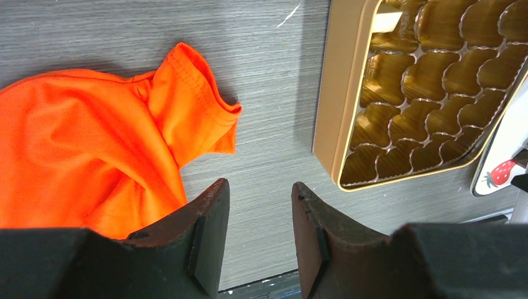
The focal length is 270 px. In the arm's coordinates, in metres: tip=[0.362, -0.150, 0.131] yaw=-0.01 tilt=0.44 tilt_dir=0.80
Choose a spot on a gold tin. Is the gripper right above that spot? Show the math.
Gold tin: at (420, 80)
Spot straight below the gripper: (230, 123)
Gap right in the image ≈ 0.185 m
Gap up in the image ≈ 0.016 m
Image right, in the arm's axes = (cos(yaw), sin(yaw)) = (cos(-0.01), sin(-0.01)) = (1.000, -0.010)
Image up, in the arm's axes = (-sin(yaw), cos(yaw)) = (0.010, 1.000)
Move = gap right × image right + gap up × image up = 0.185 × (1.000, -0.010) + 0.016 × (0.010, 1.000) = (0.185, 0.014) m
Target = tip + move = (0.362, -0.150) + (0.185, 0.014) = (0.547, -0.136) m
Distance to move = √(0.185² + 0.014²) = 0.186 m
Lined up (within 0.02 m)? 0.186 ≥ 0.02, so no
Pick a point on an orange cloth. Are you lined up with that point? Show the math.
Orange cloth: at (103, 133)
Spot straight below the gripper: (230, 123)
Gap right in the image ≈ -0.093 m
Gap up in the image ≈ 0.001 m
Image right, in the arm's axes = (cos(yaw), sin(yaw)) = (cos(-0.01), sin(-0.01)) = (1.000, -0.010)
Image up, in the arm's axes = (-sin(yaw), cos(yaw)) = (0.010, 1.000)
Move = gap right × image right + gap up × image up = -0.093 × (1.000, -0.010) + 0.001 × (0.010, 1.000) = (-0.093, 0.002) m
Target = tip + move = (0.362, -0.150) + (-0.093, 0.002) = (0.269, -0.148) m
Distance to move = √((-0.093)² + 0.002²) = 0.093 m
Lined up (within 0.02 m)? 0.093 ≥ 0.02, so no
